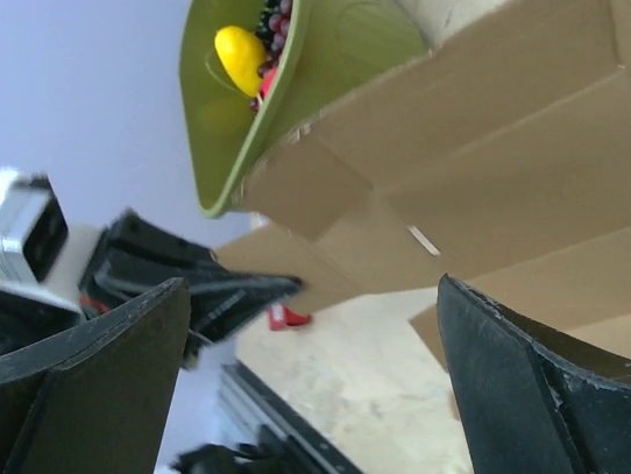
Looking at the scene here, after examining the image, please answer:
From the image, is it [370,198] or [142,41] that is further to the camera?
[142,41]

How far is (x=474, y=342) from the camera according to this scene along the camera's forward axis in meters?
0.12

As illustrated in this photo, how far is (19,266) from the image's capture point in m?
0.24

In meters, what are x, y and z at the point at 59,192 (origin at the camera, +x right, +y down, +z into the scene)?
(-0.392, -0.068, 0.697)

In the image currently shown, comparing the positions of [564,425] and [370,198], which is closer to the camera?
[564,425]

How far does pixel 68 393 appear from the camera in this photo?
0.08m

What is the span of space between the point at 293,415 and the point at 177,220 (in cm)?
37.9

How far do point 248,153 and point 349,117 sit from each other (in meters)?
0.24

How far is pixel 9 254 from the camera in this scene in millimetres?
232

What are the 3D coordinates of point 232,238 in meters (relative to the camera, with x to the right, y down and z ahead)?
(-0.151, 0.002, 0.834)

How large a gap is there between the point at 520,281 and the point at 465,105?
132mm

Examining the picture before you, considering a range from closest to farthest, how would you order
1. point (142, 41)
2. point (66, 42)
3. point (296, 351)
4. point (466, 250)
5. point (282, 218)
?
point (282, 218)
point (466, 250)
point (296, 351)
point (66, 42)
point (142, 41)

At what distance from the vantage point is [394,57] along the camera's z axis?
1.317 feet

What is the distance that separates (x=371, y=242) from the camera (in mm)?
250

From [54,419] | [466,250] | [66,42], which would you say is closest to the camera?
[54,419]

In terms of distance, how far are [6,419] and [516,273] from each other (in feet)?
0.81

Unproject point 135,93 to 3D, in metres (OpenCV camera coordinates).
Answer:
(-0.292, -0.232, 0.736)

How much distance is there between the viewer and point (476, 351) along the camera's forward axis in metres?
0.11

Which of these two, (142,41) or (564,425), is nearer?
(564,425)

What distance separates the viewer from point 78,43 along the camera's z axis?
2.262 ft

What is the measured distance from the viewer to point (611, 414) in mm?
62

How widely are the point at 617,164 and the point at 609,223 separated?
4.1 centimetres

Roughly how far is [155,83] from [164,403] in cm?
72.7
